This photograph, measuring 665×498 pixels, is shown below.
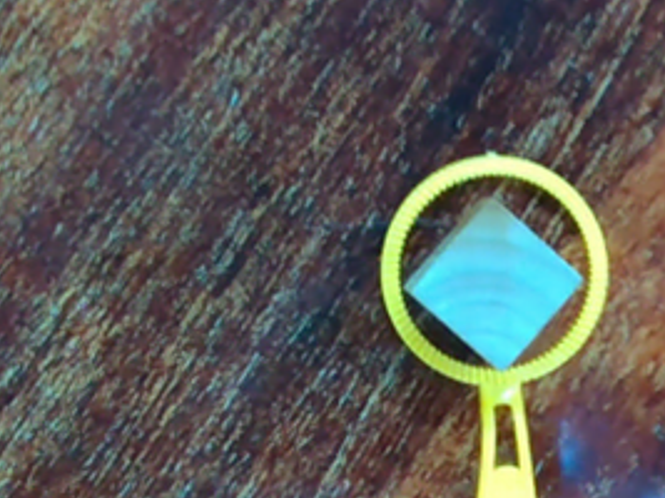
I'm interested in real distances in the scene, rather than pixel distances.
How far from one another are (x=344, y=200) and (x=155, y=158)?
0.050 m

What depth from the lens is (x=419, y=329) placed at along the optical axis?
0.295 meters

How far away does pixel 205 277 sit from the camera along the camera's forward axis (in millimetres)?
296

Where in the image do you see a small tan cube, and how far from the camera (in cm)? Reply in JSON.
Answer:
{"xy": [494, 277], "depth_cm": 26.5}

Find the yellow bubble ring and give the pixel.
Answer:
(501,454)

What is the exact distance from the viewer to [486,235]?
0.264m

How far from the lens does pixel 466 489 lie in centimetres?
29.6

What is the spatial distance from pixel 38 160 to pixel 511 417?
13.9cm

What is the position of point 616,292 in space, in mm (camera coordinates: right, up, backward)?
(76, -12, -296)

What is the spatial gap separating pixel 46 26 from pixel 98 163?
0.037 m

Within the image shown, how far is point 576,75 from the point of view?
29.6 cm

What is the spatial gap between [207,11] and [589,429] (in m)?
0.149

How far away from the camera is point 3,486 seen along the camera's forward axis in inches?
11.68

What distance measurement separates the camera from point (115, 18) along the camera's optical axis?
0.296 metres

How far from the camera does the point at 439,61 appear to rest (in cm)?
29.6

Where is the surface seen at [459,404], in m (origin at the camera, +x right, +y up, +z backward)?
(0.034, -0.041, -0.296)
